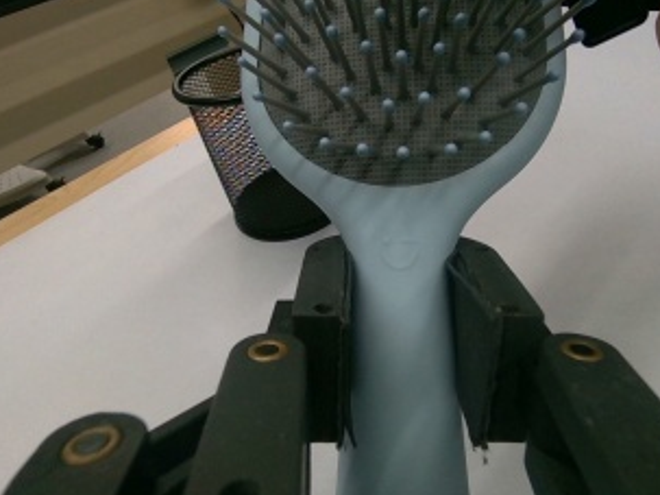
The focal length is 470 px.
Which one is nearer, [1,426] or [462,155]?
[462,155]

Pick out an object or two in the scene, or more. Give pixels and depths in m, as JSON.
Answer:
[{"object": "handle", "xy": [399, 347], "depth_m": 0.085}]

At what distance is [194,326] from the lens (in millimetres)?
267

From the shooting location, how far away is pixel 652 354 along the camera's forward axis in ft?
0.625

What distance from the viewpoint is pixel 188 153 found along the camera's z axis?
1.415ft

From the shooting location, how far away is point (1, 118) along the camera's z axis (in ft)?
3.969

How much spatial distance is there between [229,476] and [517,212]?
0.850 feet

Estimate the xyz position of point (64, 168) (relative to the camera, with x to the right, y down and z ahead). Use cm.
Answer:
(-103.2, -30.5, 187.5)

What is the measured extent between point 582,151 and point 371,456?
289 millimetres

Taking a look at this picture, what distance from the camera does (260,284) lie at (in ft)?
0.916

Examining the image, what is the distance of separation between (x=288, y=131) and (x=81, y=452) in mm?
60

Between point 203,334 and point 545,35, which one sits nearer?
point 545,35

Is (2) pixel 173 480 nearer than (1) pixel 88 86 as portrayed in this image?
Yes

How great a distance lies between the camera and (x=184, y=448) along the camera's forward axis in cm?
6.7

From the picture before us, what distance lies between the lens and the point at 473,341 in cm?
7.8

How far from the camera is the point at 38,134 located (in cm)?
128.1

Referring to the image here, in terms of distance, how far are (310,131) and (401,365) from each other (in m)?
0.046

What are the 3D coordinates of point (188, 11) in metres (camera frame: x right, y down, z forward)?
(-0.412, -0.687, 1.392)
